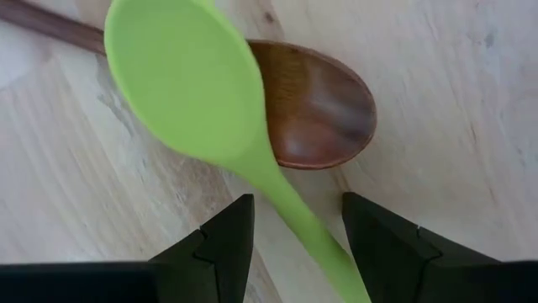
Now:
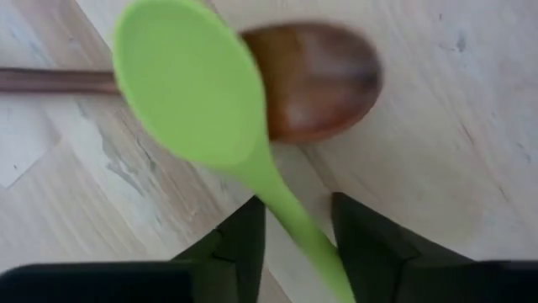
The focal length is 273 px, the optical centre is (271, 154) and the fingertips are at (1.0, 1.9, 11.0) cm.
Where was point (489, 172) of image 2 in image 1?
[484, 173]
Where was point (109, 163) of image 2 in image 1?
[102, 94]
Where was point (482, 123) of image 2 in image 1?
[490, 124]
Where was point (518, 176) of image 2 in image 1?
[510, 181]
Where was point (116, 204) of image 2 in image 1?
[102, 139]
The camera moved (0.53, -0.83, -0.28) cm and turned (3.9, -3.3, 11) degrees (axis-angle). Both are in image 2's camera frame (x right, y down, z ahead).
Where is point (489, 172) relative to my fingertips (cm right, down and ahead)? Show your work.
In image 1: (484, 173)
Lens distortion: small
With the camera's turn undone = (484, 173) rotated by (-3.9, 3.3, -11) degrees = (512, 148)
Parallax in y = 148 - 172 = -24 px
Pixels from centre = 148 - 154 = -6 px
Depth = (focal length * move down - pixels from centre * move ahead) / parallax = (273 * (-0.83) - (-6) * (-0.28)) / (-24) = (-226.59 - 1.68) / (-24) = -228.27 / (-24) = 9.5 cm
Right of the camera = (x - centre x) * depth / focal length = (489 - 271) * 9.5 / 273 = 7.6 cm
Down from the camera = (y - centre y) * depth / focal length = (172 - 154) * 9.5 / 273 = 0.6 cm
Offset = (right, down, depth) - fingertips = (7.6, 0.6, 9.5) - (1.0, 1.9, 11.0) = (6.6, -1.3, -1.5) cm
Between the fingers? no
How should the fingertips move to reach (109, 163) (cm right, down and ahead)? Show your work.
In image 1: (102, 94)
Lens distortion: small
With the camera's turn undone = (102, 94) rotated by (-3.9, 3.3, -11) degrees = (118, 145)
Parallax in y = 145 - 163 = -18 px
Pixels from centre = 145 - 154 = -9 px
Depth = (focal length * move down - pixels from centre * move ahead) / parallax = (273 * (-0.83) - (-9) * (-0.28)) / (-18) = (-226.59 - 2.52) / (-18) = -229.11 / (-18) = 12.7 cm
Right of the camera = (x - centre x) * depth / focal length = (109 - 271) * 12.7 / 273 = -7.5 cm
Down from the camera = (y - centre y) * depth / focal length = (163 - 154) * 12.7 / 273 = 0.4 cm
Offset = (right, down, depth) - fingertips = (-7.5, 0.4, 12.7) - (1.0, 1.9, 11.0) = (-8.5, -1.5, 1.7) cm
Between the fingers? no
